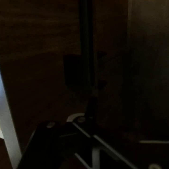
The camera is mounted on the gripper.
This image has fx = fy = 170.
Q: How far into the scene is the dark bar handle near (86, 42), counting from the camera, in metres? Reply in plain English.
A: Looking through the camera, the dark bar handle near (86, 42) is about 0.186 m away.
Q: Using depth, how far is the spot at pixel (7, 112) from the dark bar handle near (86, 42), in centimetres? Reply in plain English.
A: Measured point to point, the spot at pixel (7, 112) and the dark bar handle near (86, 42) are 10.0 cm apart.
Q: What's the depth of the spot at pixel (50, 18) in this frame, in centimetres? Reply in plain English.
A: Seen from the camera, the spot at pixel (50, 18) lies at a depth of 17.0 cm.
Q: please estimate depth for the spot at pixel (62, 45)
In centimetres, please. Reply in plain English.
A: Measured from the camera, the spot at pixel (62, 45) is 19.1 cm away.
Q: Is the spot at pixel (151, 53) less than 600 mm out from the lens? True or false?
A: false
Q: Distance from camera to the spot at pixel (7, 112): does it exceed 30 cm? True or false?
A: false
